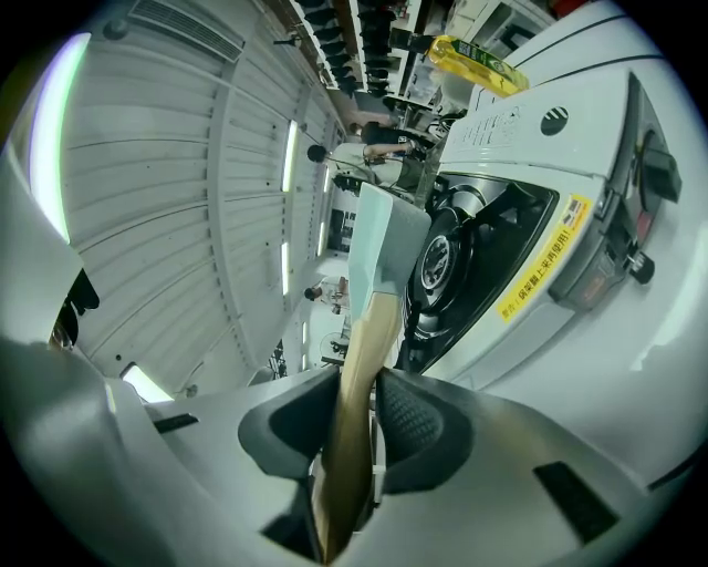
Compute the depth of pixel column 259, row 209 in camera coordinates.
270 centimeters.
What is the distance between the camera and pixel column 240, row 327?
265 centimeters.
Work out how far pixel column 233, row 347 is from the camera's viewpoint.
276 centimeters.
Looking at this photo, what's the depth of pixel column 240, row 315?
259 centimeters.
Give me the range from the camera to pixel column 226, row 305.
240 centimeters.
Can you tell if pixel column 232, row 300 is more than 440 centimeters away from the camera?
No.
Looking at this photo, what's the depth of pixel column 280, row 145?
254 centimeters.
